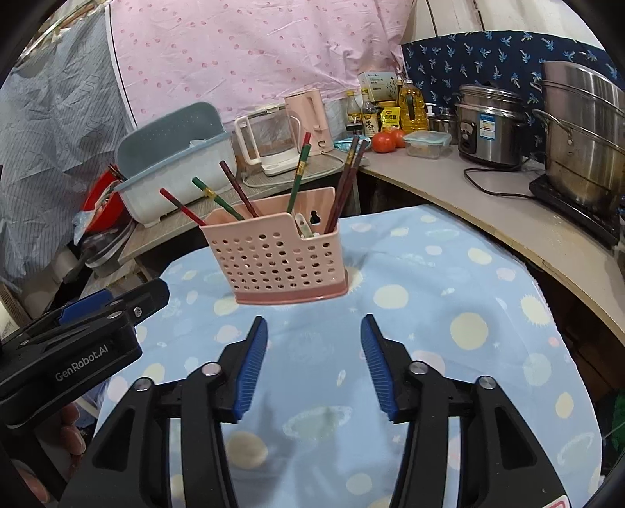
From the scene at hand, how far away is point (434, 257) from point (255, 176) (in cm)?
62.0

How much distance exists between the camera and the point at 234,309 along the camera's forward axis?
37.1cm

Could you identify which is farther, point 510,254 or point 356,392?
point 510,254

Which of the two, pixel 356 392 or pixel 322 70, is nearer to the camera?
pixel 356 392

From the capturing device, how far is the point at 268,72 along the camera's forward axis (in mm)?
724

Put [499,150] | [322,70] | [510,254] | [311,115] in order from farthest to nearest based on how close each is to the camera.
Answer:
1. [322,70]
2. [311,115]
3. [499,150]
4. [510,254]

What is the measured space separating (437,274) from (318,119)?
0.653m

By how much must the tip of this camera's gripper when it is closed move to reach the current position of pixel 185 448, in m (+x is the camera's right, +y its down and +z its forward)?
(-0.035, 0.012, -0.087)

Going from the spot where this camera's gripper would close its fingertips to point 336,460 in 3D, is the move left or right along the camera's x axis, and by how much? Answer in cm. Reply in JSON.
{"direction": "right", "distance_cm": 2.1}

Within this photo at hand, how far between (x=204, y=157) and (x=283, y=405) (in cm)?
64.0

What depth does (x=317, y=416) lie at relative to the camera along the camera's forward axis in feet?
0.715

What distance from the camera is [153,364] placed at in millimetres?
300

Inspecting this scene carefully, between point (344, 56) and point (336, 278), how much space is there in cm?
107.7

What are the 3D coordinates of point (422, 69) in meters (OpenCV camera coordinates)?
(0.527, -0.942, 0.809)

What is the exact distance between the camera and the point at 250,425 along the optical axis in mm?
218

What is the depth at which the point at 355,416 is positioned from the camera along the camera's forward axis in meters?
0.210

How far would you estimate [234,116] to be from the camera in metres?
0.774

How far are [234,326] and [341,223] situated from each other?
315 millimetres

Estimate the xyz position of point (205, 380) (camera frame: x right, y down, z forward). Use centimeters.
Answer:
(-3.7, 4.0, 6.9)

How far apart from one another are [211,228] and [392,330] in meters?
0.267

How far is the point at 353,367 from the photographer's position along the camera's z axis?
0.257 metres

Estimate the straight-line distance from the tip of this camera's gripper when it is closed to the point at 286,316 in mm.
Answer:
221

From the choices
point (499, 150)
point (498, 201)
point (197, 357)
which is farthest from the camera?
point (499, 150)

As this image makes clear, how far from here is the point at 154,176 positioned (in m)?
0.546

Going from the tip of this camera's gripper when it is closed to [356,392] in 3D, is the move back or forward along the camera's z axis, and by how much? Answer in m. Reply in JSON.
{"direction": "forward", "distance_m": 0.103}

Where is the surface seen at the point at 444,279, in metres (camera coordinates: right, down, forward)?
(0.196, 0.025, 0.327)
